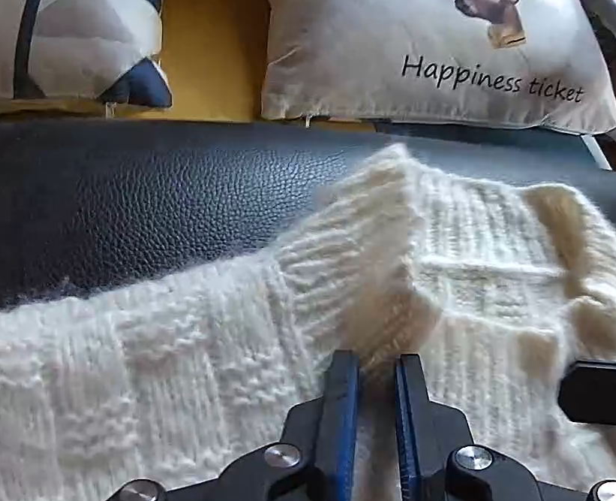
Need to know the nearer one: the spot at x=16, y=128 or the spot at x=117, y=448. The spot at x=117, y=448.
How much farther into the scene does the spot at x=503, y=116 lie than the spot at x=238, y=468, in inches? Approx. 16.9 in.
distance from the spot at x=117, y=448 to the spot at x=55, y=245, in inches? Approx. 2.7 in.
